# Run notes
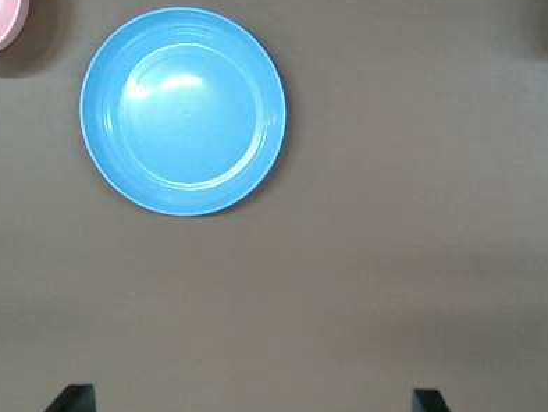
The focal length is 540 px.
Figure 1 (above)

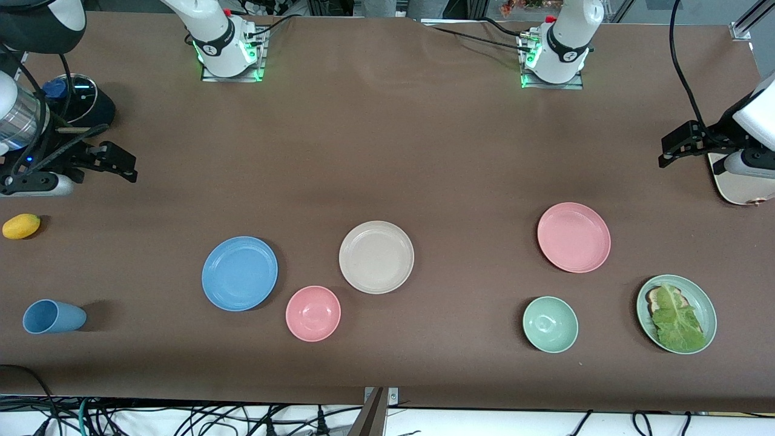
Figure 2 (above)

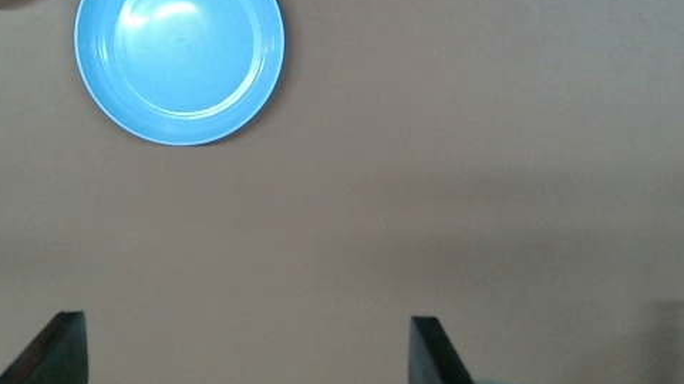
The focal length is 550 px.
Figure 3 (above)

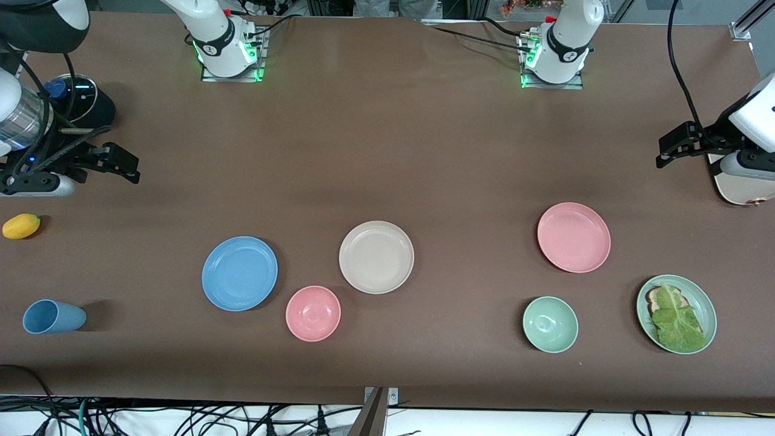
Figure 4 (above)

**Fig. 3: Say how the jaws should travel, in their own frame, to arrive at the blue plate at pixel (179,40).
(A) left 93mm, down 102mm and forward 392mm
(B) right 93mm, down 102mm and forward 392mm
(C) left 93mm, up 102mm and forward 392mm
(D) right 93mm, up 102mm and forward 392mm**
(C)

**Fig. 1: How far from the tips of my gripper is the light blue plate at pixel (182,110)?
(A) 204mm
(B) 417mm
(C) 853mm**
(B)

